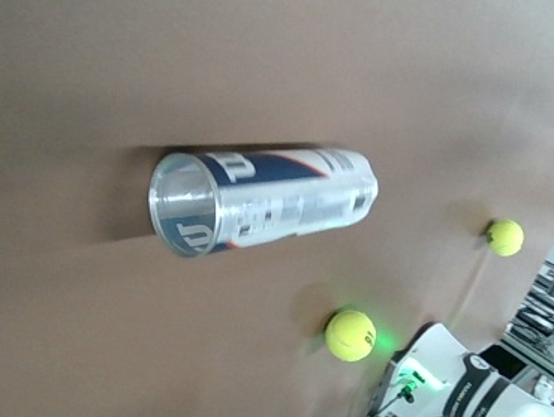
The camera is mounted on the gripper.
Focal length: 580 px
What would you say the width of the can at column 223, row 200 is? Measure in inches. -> 2.7
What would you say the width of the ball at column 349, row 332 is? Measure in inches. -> 2.6
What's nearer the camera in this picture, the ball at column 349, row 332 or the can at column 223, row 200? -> can
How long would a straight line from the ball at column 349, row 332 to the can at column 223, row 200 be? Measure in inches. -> 15.7
